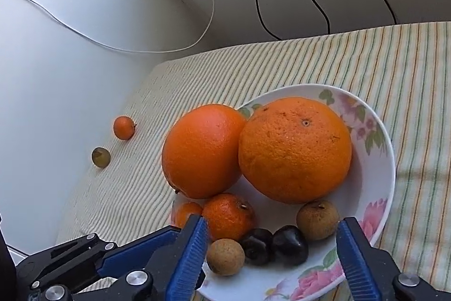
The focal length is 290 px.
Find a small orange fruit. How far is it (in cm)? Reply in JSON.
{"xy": [229, 217], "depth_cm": 19.4}
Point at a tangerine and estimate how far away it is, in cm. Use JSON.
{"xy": [201, 147], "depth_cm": 19.6}
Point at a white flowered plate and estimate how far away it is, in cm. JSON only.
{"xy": [271, 288], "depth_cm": 16.4}
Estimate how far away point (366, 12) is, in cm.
42.2
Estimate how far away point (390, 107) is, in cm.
22.0
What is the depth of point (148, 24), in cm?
53.1
